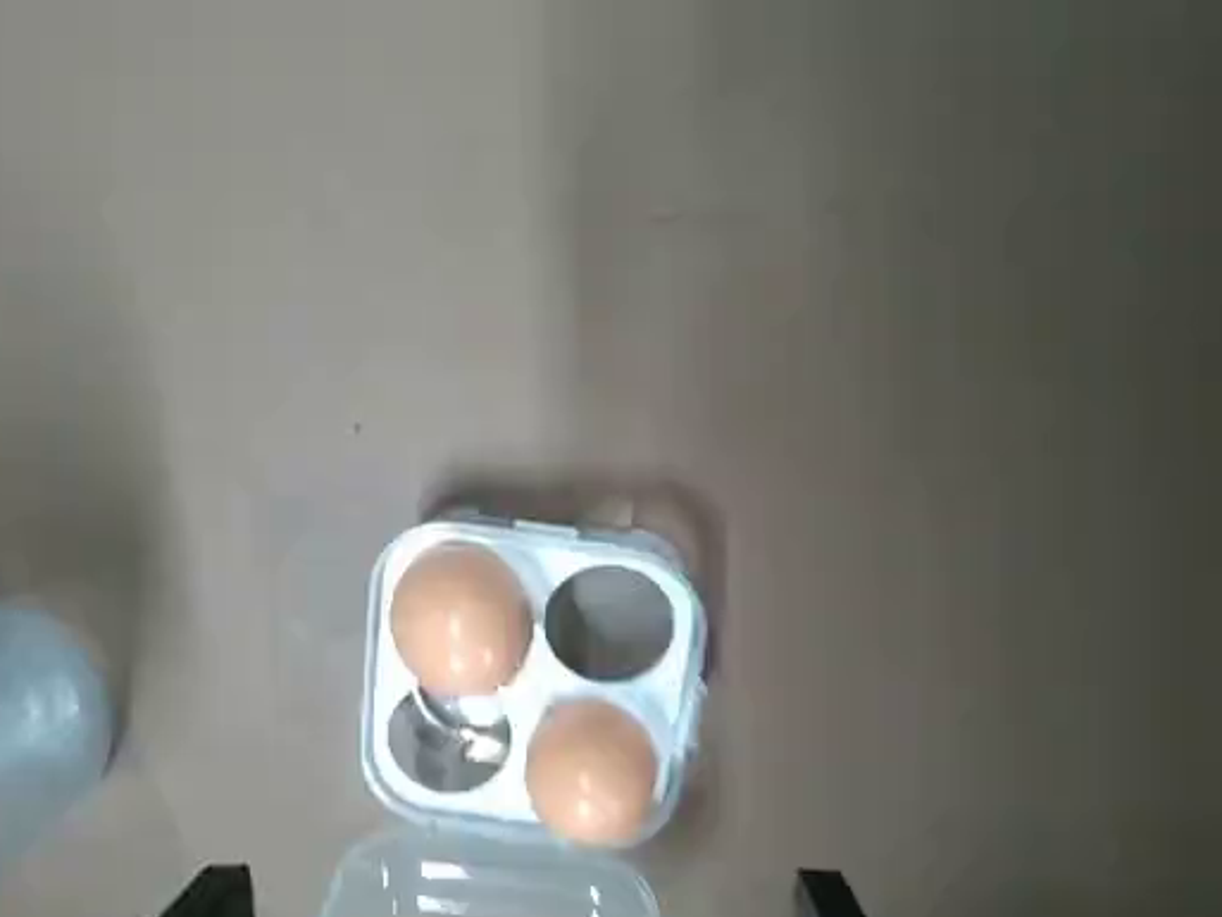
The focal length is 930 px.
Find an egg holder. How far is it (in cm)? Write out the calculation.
Position in the image: (661, 696)
Edges: (366, 670), (704, 690)
Size in pixels = √((704 − 366)² + (690 − 670)²) = 339 px
Real size ≈ 11.1 cm
Depth = focal length × real size / size in pixels = 930 × 11.1 / 339 = 30.5 cm
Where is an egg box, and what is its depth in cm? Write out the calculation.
Position in the image: (618, 618)
Edges: (366, 668), (703, 694)
Size in pixels = √((703 − 366)² + (694 − 668)²) = 338 px
Real size ≈ 11.1 cm
Depth = focal length × real size / size in pixels = 930 × 11.1 / 338 = 30.5 cm
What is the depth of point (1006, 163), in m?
0.27
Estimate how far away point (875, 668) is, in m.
0.32
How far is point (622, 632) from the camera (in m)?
0.31
